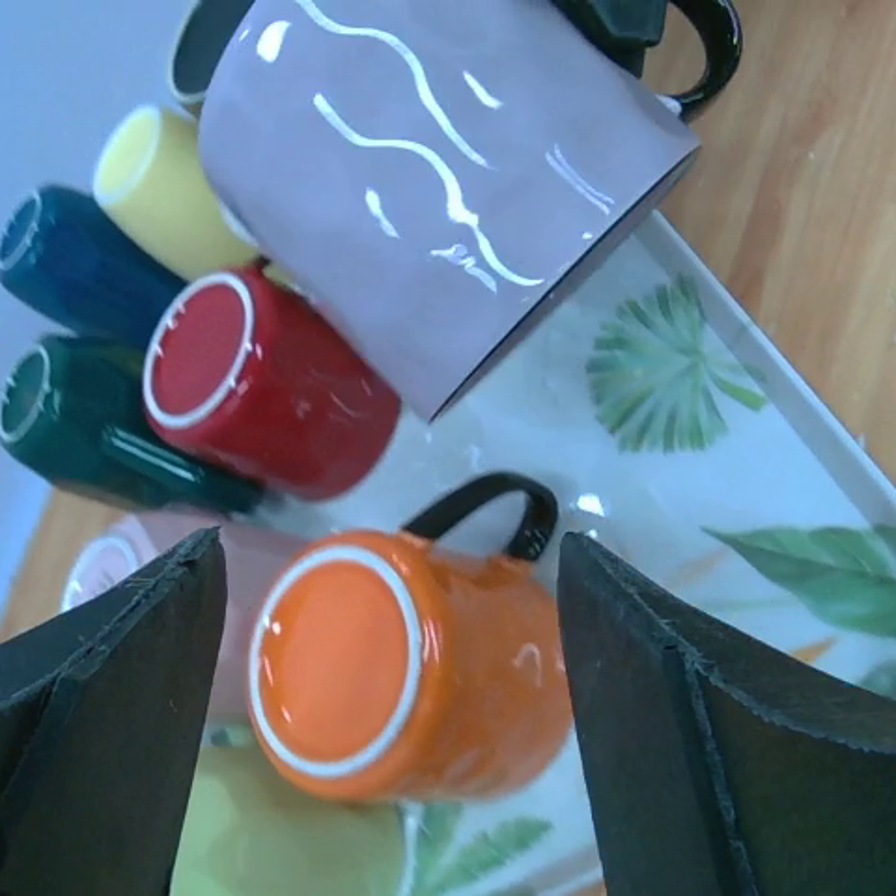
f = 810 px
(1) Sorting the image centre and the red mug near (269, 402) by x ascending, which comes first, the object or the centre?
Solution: The object
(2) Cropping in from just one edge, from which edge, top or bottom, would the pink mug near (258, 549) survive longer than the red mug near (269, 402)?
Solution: Top
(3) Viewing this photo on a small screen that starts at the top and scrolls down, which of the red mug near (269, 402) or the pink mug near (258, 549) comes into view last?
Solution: The pink mug
